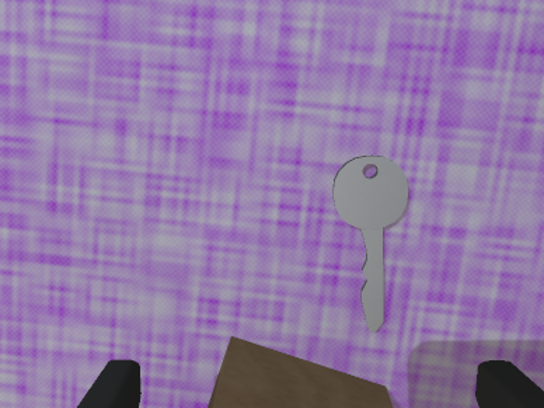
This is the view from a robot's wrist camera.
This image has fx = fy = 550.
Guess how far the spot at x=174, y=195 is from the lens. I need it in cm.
15.1 cm
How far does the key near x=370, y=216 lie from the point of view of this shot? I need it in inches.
5.8 in
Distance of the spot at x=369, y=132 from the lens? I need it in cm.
14.7 cm
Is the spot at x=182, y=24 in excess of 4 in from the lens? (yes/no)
Yes
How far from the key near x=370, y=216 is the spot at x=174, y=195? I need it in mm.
54 mm
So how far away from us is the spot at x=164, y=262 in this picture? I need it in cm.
15.5 cm
